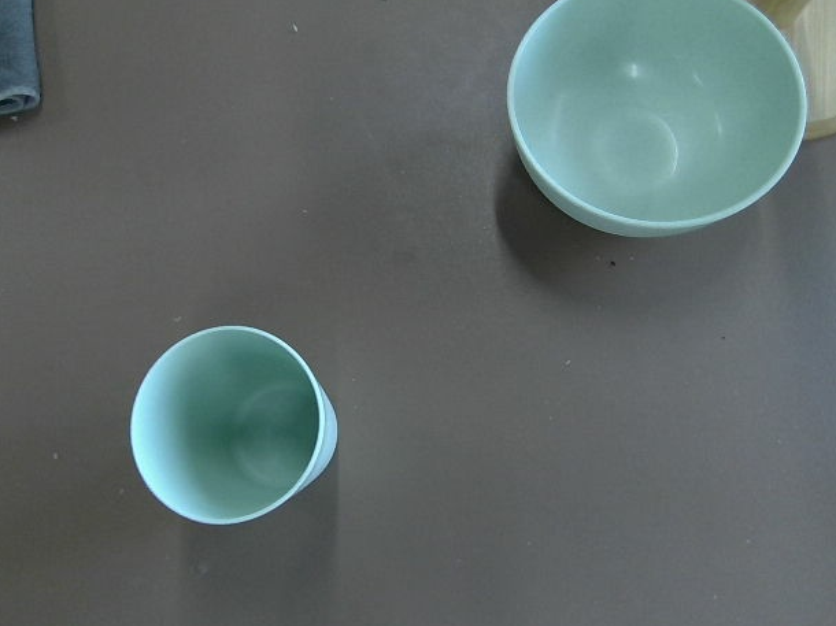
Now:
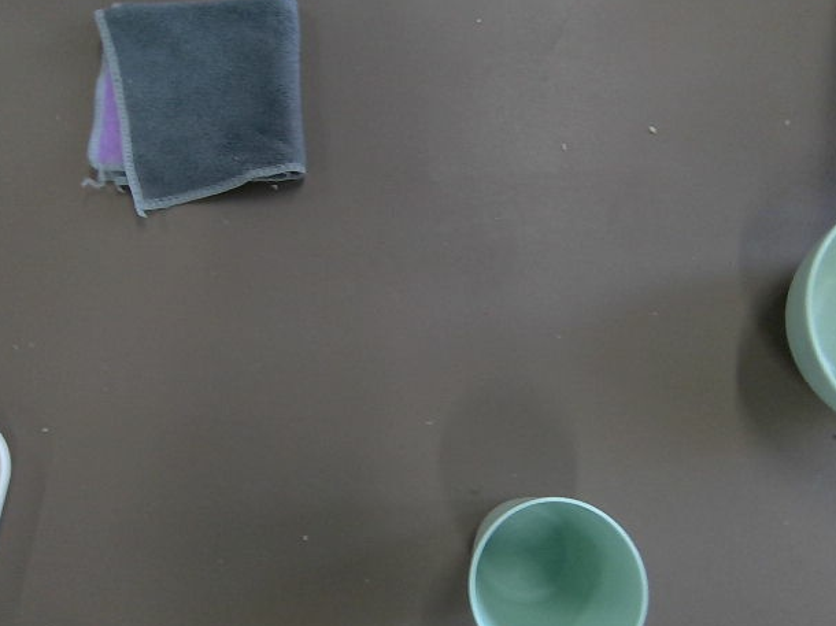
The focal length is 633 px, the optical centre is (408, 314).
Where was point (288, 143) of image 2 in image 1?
[14, 69]
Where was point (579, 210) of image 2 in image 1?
[317, 84]
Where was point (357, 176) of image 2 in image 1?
[93, 93]
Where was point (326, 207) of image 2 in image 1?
[64, 128]
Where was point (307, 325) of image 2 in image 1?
[50, 244]
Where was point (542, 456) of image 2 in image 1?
[297, 334]
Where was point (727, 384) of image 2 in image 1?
[486, 228]
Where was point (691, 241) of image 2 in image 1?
[435, 94]
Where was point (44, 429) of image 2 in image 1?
out of view
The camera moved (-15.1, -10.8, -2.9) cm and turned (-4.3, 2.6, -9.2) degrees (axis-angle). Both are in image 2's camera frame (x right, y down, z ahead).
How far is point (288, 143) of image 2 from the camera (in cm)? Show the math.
In image 1: (14, 69)
Lens distortion: small
With the camera's turn undone = (14, 69) rotated by (4.3, -2.6, 9.2) degrees = (9, -63)
Parallax in x = 9 − 288 = -279 px
Pixels from centre = 9 − 408 = -399 px
Depth = (focal length × move right − pixels from centre × move ahead) ÷ parallax = (633 × (-15.1) − (-399) × (-2.9)) ÷ (-279) = (-9558.3 − 1157.1) ÷ (-279) = -10715.4 ÷ (-279) = 38.4 cm
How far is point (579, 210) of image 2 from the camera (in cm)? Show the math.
In image 1: (317, 84)
Lens distortion: small
With the camera's turn undone = (317, 84) rotated by (4.3, -2.6, 9.2) degrees = (328, 13)
Parallax in x = 328 − 579 = -251 px
Pixels from centre = 328 − 408 = -80 px
Depth = (focal length × move right − pixels from centre × move ahead) ÷ parallax = (633 × (-15.1) − (-80) × (-2.9)) ÷ (-251) = (-9558.3 − 232) ÷ (-251) = -9790.3 ÷ (-251) = 39.0 cm
